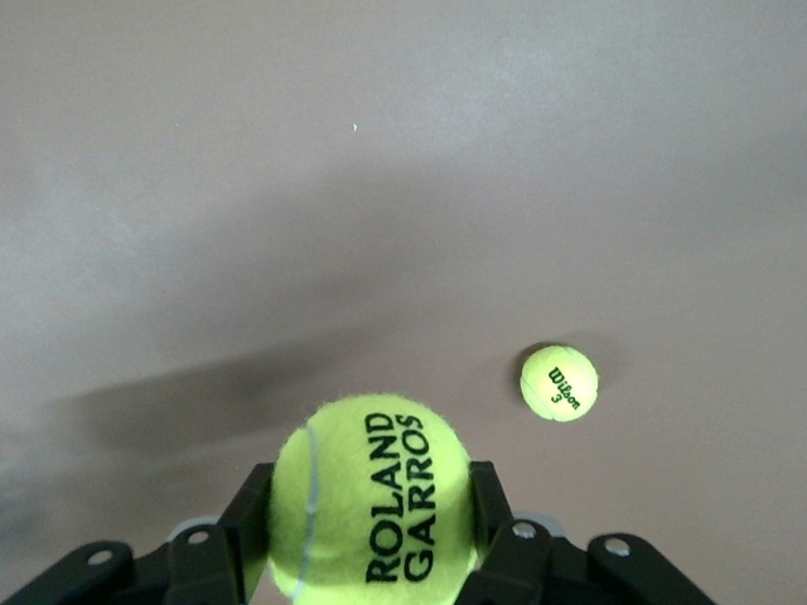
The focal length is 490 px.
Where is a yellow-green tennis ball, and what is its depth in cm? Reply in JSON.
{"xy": [371, 509], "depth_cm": 11.6}
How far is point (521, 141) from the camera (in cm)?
41.7
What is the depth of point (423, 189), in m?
0.432
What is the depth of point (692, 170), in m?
0.420
